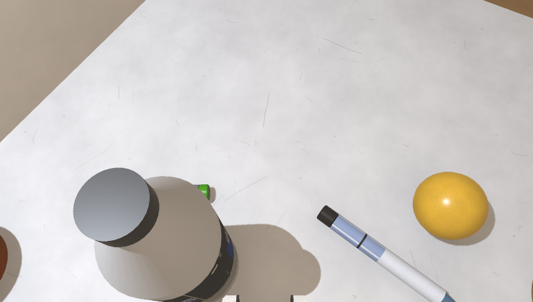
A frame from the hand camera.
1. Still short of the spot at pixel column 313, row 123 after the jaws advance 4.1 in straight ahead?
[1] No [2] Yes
[2]
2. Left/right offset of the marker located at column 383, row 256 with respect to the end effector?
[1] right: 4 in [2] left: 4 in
[1]
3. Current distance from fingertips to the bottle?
2 in.
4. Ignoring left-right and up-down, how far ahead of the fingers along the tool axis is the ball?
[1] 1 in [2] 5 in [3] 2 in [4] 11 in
[2]
